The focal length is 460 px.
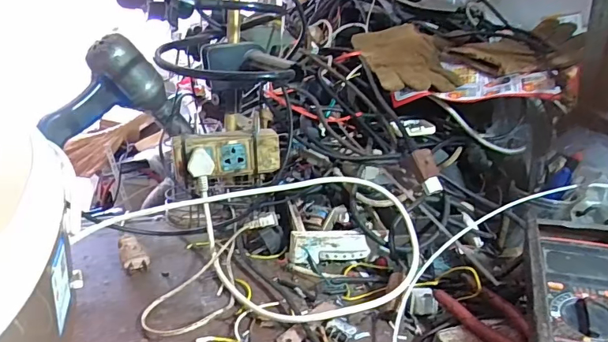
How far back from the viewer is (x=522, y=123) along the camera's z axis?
769 mm

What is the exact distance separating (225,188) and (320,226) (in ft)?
0.48

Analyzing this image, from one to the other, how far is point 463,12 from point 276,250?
755mm

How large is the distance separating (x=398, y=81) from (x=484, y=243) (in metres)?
0.29

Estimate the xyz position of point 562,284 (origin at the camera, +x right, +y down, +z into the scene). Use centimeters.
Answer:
(24.8, 10.9, 44.1)

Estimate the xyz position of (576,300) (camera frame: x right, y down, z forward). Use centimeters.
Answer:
(25.0, 11.9, 42.3)

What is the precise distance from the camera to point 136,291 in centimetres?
51.4

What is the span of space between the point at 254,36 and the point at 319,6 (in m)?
0.28

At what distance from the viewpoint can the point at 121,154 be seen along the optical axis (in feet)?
6.82

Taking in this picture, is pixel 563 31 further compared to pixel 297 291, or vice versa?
pixel 563 31

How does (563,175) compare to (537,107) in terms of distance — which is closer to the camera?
(563,175)

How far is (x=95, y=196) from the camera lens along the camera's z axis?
2.19m

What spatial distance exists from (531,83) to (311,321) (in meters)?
0.52

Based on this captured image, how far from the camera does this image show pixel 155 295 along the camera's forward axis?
508mm

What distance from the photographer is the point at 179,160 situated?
57.2 centimetres

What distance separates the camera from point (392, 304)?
506 millimetres

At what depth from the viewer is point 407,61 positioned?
821 mm

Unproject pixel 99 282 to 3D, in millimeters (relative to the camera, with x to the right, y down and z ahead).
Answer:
(-231, 127, 521)

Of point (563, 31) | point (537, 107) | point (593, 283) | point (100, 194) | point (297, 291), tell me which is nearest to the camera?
point (593, 283)

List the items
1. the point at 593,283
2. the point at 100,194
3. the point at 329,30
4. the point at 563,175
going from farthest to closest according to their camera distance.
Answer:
the point at 100,194 → the point at 329,30 → the point at 563,175 → the point at 593,283

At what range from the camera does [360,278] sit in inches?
22.34

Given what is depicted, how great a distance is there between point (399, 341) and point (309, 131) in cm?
31.3

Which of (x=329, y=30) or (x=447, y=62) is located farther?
(x=329, y=30)
